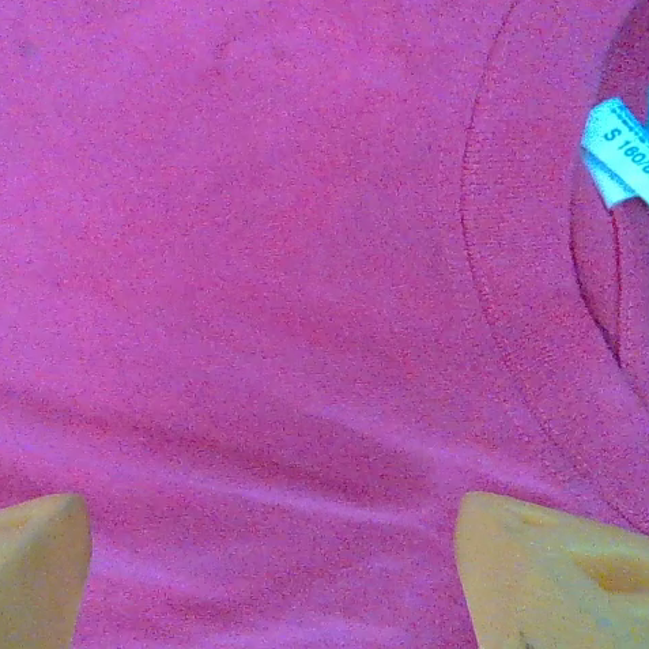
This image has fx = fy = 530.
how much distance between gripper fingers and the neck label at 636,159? ~11.3 cm
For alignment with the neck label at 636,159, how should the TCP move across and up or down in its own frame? 8.3 cm right / 5.2 cm up
